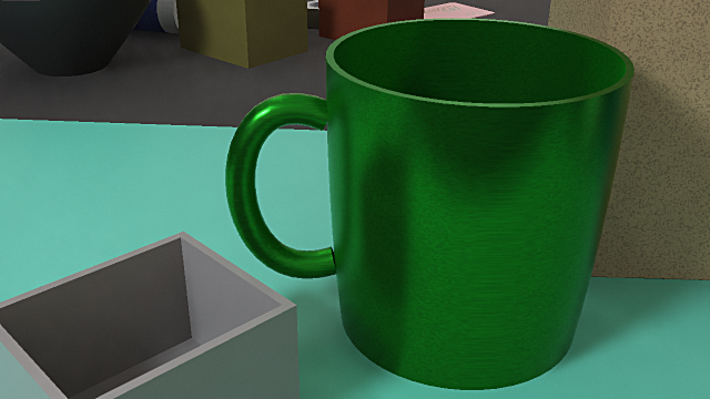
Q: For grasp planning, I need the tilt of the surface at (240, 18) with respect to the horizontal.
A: 90°
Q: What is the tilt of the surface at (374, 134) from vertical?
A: 0°
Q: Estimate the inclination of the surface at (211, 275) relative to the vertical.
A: 0°
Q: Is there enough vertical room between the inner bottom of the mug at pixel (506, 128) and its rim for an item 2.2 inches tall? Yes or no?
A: yes
